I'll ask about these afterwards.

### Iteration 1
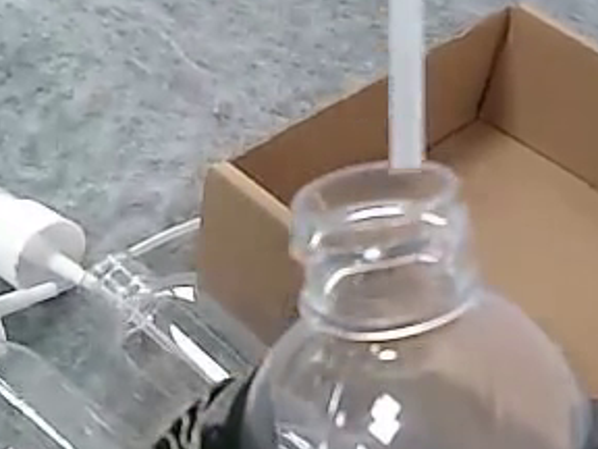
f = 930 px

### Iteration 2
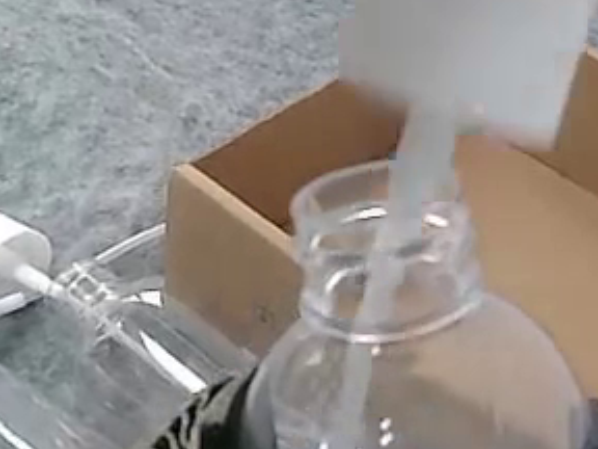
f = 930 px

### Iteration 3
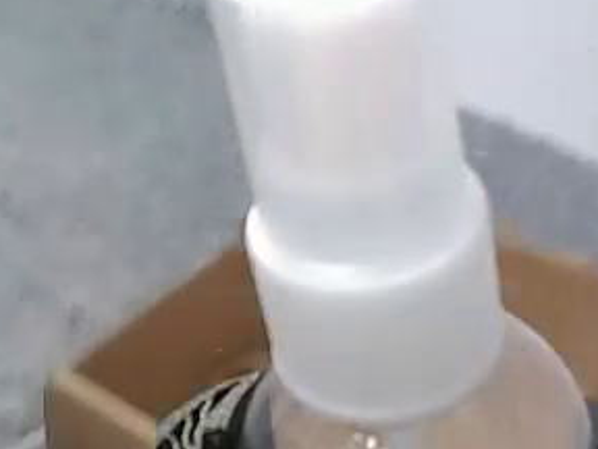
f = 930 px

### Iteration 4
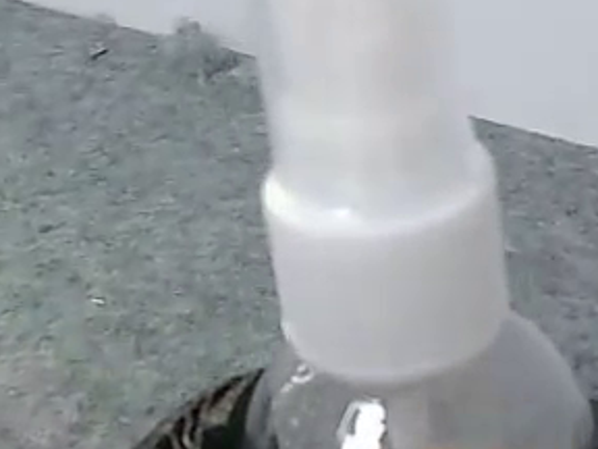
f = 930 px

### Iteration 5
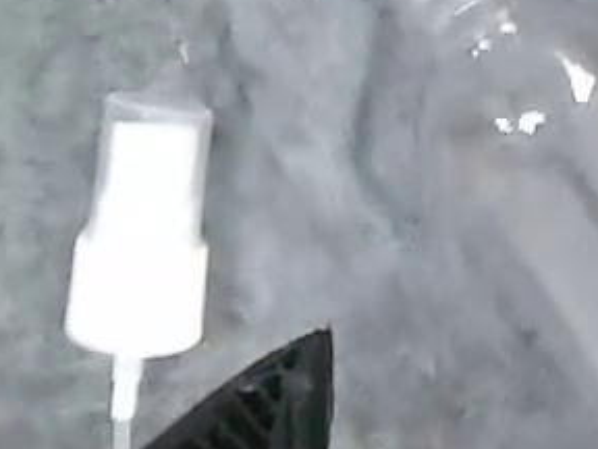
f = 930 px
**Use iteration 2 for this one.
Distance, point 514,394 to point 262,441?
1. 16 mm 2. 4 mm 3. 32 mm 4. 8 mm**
3. 32 mm

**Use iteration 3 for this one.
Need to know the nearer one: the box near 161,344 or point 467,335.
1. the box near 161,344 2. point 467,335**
2. point 467,335

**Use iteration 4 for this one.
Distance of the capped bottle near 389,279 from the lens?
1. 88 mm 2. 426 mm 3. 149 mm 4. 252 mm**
1. 88 mm

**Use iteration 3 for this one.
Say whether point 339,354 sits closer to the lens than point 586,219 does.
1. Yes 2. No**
1. Yes

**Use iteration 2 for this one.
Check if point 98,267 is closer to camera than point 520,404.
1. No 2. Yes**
1. No

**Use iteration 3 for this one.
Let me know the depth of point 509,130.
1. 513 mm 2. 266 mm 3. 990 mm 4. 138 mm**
1. 513 mm

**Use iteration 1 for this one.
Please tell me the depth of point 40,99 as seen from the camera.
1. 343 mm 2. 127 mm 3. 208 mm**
1. 343 mm

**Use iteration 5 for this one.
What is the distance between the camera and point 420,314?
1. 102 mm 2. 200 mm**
2. 200 mm

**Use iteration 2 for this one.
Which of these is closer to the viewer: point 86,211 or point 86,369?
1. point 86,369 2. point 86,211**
1. point 86,369

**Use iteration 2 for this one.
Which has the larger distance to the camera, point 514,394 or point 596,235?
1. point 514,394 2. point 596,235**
2. point 596,235

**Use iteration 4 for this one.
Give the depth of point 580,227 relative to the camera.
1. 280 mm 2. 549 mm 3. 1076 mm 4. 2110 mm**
1. 280 mm

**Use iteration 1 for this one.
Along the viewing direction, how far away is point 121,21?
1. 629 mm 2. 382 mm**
2. 382 mm

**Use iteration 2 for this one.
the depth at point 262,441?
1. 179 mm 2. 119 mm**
2. 119 mm

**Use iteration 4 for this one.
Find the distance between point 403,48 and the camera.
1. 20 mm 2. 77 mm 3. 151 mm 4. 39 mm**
2. 77 mm

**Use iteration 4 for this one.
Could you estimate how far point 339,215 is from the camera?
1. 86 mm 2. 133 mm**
1. 86 mm

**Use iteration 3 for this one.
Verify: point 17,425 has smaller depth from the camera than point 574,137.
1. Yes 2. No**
1. Yes

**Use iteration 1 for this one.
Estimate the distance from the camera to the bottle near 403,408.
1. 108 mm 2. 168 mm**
1. 108 mm

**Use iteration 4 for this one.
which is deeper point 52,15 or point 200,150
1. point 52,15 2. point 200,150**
1. point 52,15

